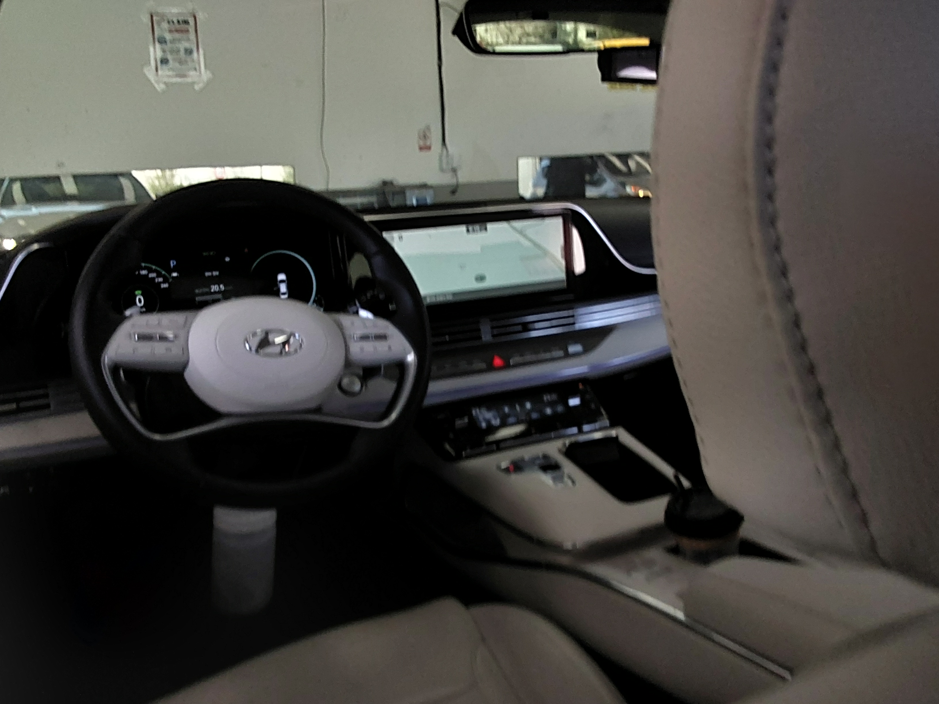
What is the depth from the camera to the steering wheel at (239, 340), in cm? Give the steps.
Edges: (69, 342), (430, 342)
Physical span across the view ≈ 39.8 cm
Span in pixels = 430 − 69 = 361 px
Focal length ≈ 760 px
Distance from the camera = focal length × physical span ÷ span in pixels = 760 × 39.8 ÷ 361 = 83.8 cm
